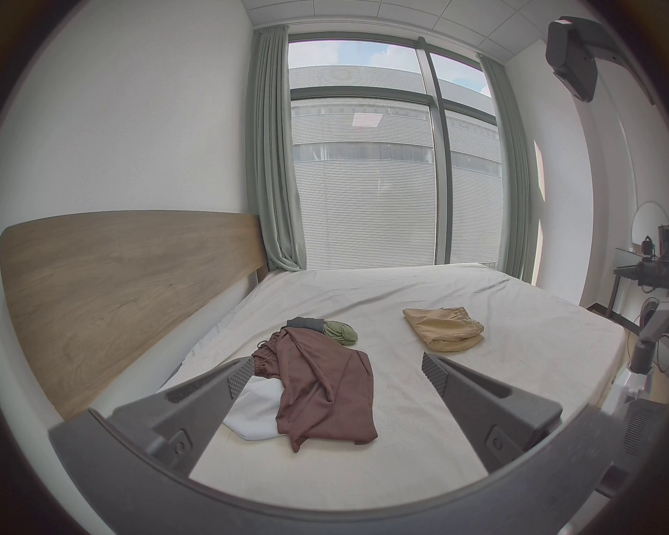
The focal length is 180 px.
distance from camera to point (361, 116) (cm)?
About 132.0 cm.

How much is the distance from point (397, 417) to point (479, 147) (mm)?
roughly 2287 mm

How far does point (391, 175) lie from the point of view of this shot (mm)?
Maybe 1471 mm.

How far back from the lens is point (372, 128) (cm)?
I'd estimate 135.6 cm.

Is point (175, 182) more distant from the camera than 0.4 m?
yes

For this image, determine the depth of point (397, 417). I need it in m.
About 0.308 m.

